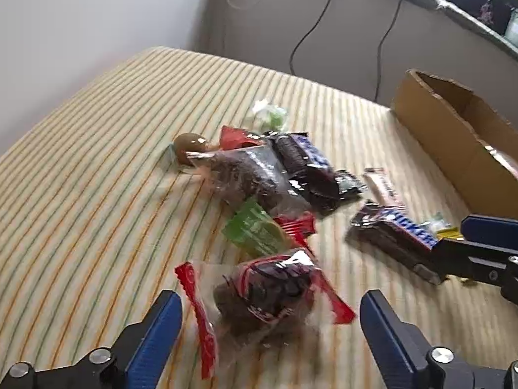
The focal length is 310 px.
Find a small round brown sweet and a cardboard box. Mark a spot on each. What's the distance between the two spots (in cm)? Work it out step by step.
Small round brown sweet: at (184, 143), depth ≈ 19.9 cm
Cardboard box: at (454, 123), depth ≈ 26.2 cm
Offset across the image ≈ 25.1 cm
Depth offset = 26.2 - 19.9 = 6.3 cm
Total distance = √(offset across the image² + depth offset²) = √(25.1² + 6.3²) = 25.9 cm
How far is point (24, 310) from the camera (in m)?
0.108
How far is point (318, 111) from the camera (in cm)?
30.4
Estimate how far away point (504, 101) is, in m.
0.567
